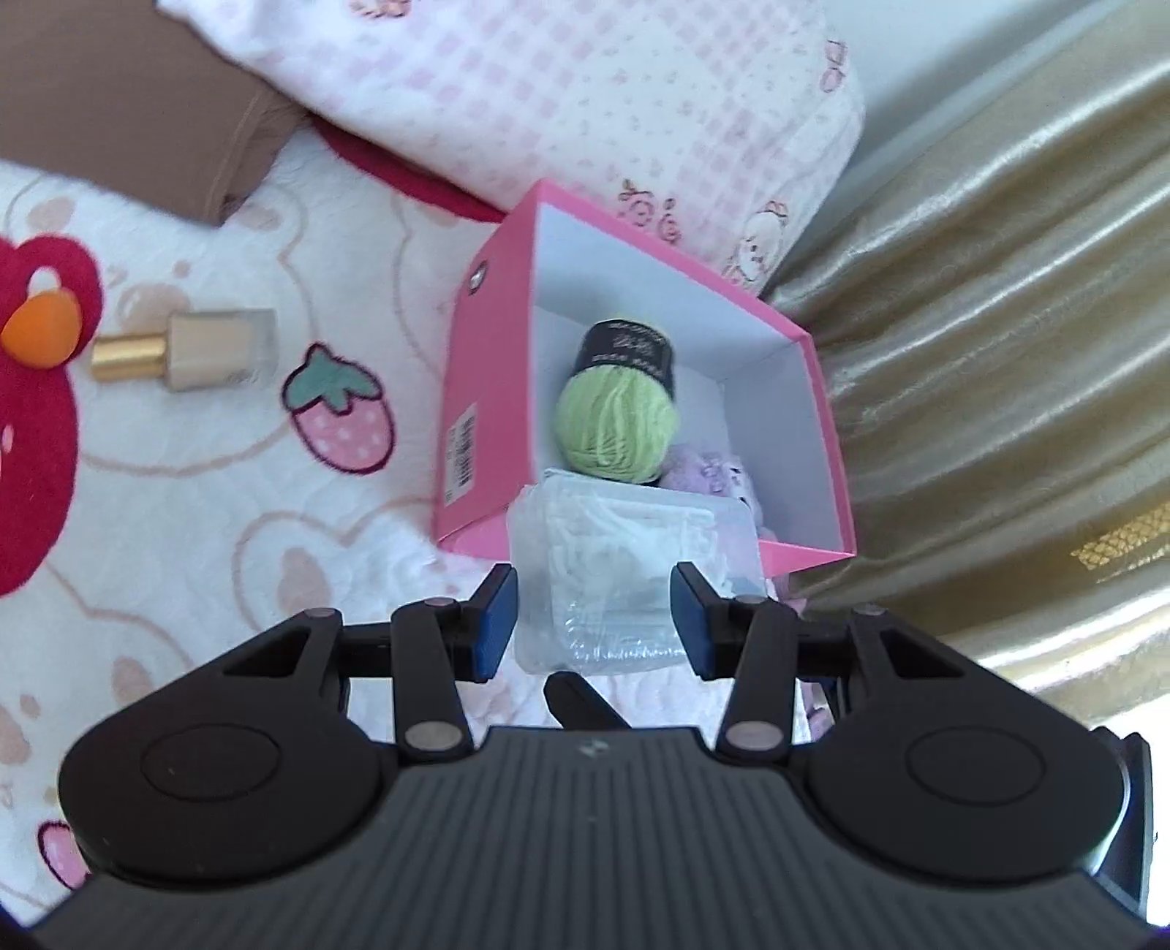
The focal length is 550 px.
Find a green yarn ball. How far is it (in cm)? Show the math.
Location: (615, 424)
Edges: (555, 408), (673, 437)
Size in the image = √((673 - 555)² + (437 - 408)²) = 122 px
Physical size ≈ 7.8 cm
Distance from the camera = focal length · physical size / size in the image = 550 · 7.8 / 122 = 35.2 cm
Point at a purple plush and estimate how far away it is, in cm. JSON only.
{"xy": [688, 470], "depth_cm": 36.9}
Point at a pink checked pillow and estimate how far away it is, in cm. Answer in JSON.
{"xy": [708, 120], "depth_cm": 42.6}
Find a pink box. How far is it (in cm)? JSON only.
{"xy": [562, 265], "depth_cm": 37.3}
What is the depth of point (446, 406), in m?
0.327
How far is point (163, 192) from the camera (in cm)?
23.0
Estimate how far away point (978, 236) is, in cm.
58.8
